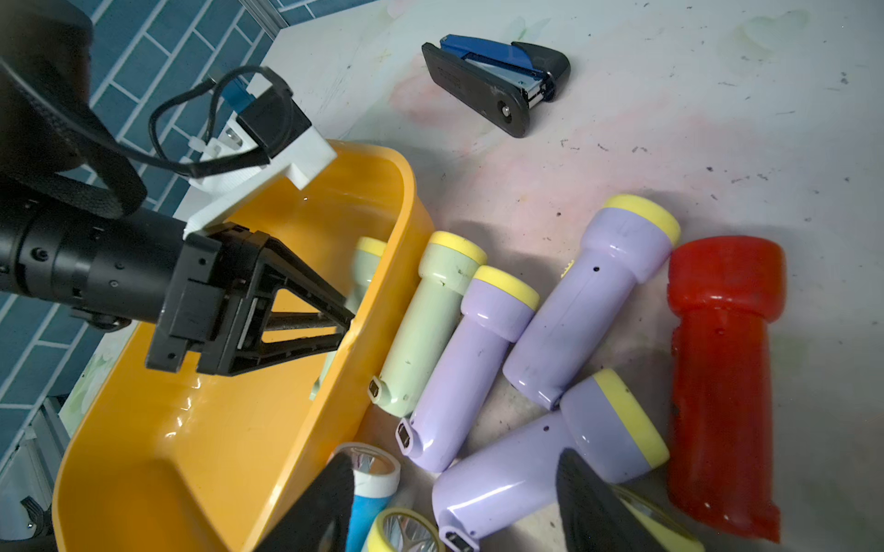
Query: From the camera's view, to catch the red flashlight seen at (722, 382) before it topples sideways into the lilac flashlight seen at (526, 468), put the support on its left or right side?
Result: Left
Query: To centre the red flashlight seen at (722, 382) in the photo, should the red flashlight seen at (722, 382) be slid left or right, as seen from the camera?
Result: Left
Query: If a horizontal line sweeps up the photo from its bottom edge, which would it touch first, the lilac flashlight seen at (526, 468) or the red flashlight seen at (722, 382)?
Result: The lilac flashlight
